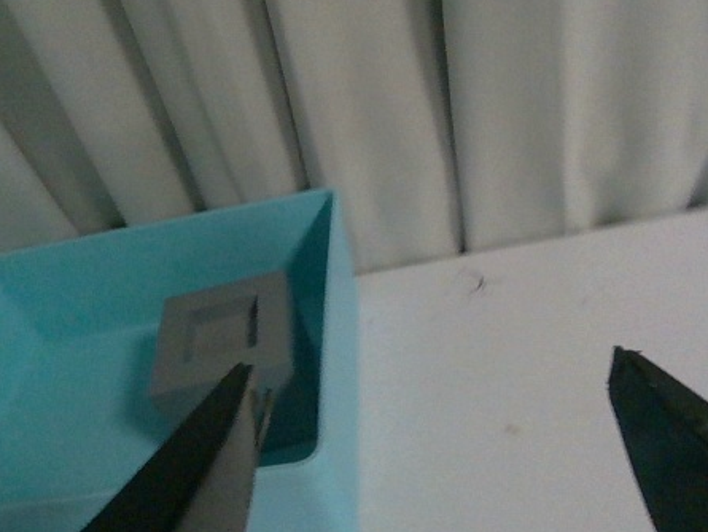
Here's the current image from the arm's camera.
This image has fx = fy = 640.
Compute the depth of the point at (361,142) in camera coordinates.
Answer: roughly 46.6 cm
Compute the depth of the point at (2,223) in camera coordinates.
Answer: roughly 51.5 cm
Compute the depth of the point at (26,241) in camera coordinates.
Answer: roughly 52.9 cm
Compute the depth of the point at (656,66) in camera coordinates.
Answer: roughly 44.2 cm
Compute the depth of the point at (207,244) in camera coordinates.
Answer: roughly 50.7 cm
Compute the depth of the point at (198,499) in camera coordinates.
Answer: roughly 7.5 cm
